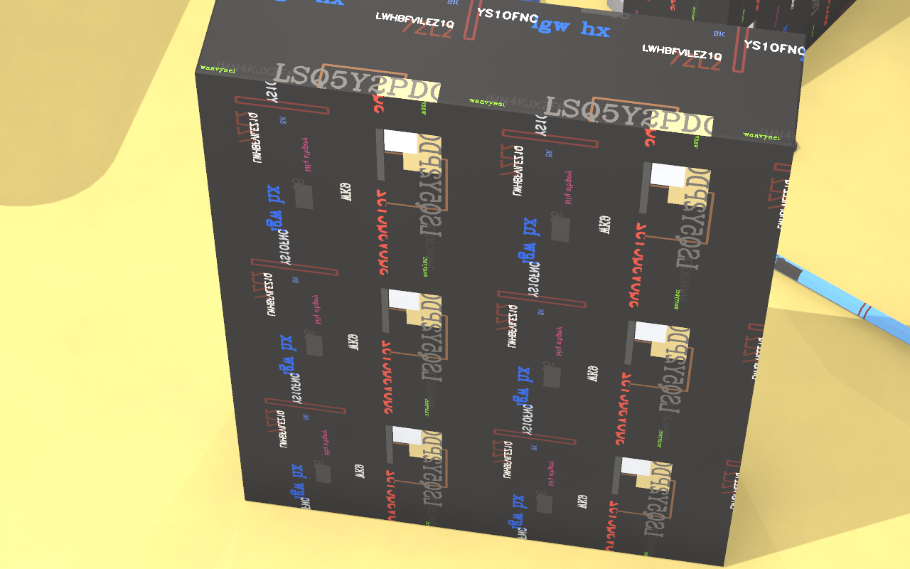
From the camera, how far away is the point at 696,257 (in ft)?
3.163

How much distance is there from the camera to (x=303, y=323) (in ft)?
3.409

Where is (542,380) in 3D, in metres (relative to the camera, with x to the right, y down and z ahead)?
(0.035, 0.038, 1.044)

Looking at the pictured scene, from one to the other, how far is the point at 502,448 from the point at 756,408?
15.4cm

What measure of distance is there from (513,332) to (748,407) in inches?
3.93

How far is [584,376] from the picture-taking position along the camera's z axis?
103.8 cm

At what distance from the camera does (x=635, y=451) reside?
3.528 ft

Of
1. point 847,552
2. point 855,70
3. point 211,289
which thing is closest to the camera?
point 847,552

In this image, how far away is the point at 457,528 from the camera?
1.147 metres

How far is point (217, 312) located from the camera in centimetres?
121.9

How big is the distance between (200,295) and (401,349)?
0.208 m

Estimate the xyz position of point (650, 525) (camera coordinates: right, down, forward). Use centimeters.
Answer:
(8.4, 10.4, 112.0)

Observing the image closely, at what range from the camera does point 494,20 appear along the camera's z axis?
3.080 ft

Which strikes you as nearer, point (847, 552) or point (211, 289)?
point (847, 552)

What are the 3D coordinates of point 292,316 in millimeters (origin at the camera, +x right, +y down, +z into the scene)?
(-65, 13, 1036)

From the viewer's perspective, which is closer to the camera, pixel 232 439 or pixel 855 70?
pixel 232 439

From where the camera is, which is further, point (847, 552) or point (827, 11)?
point (827, 11)

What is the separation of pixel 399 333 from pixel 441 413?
5.6 centimetres

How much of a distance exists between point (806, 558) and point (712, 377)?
15.3cm

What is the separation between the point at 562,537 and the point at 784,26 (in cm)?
29.4

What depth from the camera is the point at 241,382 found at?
1.081m

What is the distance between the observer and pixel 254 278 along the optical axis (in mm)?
1020

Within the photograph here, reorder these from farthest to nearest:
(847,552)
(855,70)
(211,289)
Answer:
(855,70), (211,289), (847,552)
